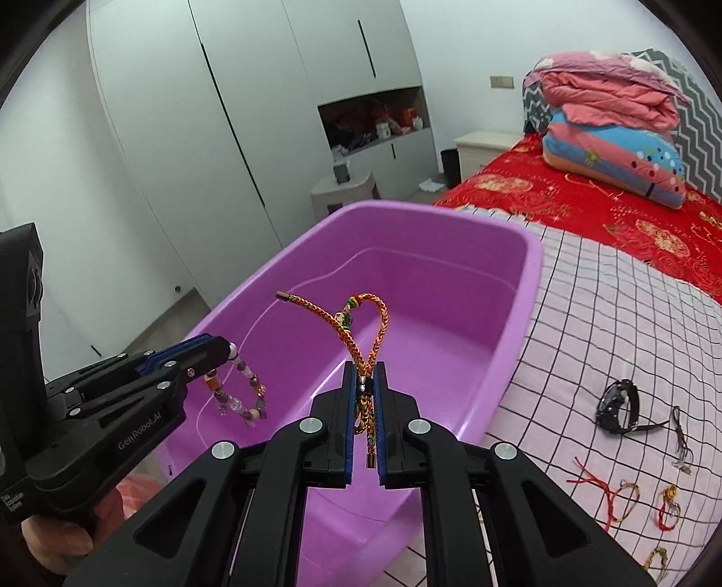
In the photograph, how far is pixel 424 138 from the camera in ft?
6.208

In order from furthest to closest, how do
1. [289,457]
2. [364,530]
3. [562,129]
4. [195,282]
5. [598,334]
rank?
[195,282], [562,129], [598,334], [364,530], [289,457]

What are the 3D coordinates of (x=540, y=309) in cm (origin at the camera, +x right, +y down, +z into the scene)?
(28.1, 0.4, 37.4)

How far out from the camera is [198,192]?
105.9 cm

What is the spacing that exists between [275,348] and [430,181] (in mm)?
2233

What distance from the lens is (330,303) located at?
0.365 metres

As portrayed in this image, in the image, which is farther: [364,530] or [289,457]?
[364,530]

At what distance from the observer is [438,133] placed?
189.5cm

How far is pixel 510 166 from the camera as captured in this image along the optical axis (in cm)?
86.7

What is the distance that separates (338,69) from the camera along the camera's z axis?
118.5 cm

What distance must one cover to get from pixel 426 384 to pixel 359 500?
0.170 metres

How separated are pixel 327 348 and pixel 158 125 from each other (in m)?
1.269

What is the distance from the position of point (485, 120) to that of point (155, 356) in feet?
7.297

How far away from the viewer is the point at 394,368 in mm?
376

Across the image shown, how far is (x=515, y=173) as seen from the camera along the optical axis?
31.95 inches

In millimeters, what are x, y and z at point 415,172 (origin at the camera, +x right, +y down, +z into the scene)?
(417, -1072, 1989)

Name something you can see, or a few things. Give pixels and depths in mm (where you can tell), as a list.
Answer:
- black watch (621, 403)
- purple plastic tub (523, 239): 224 mm
- orange braided cord bracelet (361, 325)
- beaded bracelet (246, 393)
- checked cloth (600, 316): 328 mm

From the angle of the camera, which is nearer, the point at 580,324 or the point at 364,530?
the point at 364,530
